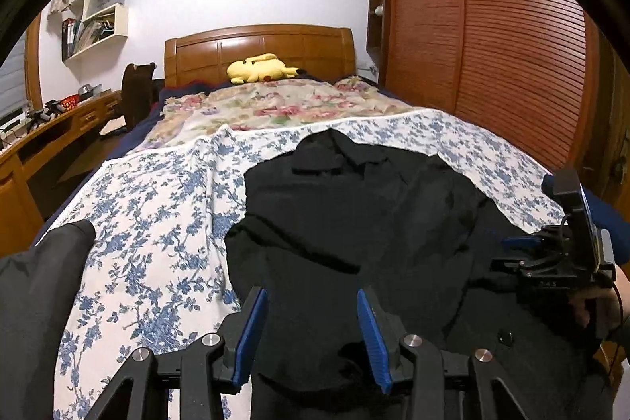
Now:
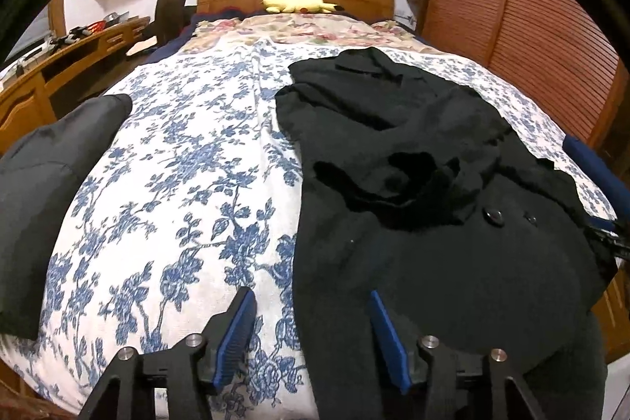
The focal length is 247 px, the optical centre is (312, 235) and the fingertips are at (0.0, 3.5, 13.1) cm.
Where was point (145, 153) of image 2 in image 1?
[111, 309]
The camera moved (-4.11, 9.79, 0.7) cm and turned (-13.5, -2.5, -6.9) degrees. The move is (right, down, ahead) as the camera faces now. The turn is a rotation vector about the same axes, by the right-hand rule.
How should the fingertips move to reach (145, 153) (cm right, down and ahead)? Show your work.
In image 1: (111, 309)
Lens distortion: too large to triangulate
Depth: about 21.4 cm
Right of the camera: about -18.2 cm
Down from the camera: about -9.0 cm
From the fingertips = (right, down, depth) - fingertips = (-18.2, -9.0, 21.4) - (0.0, 3.5, 13.1) = (-18.2, -12.5, 8.3) cm
Would the fingertips close on that exact spot? no
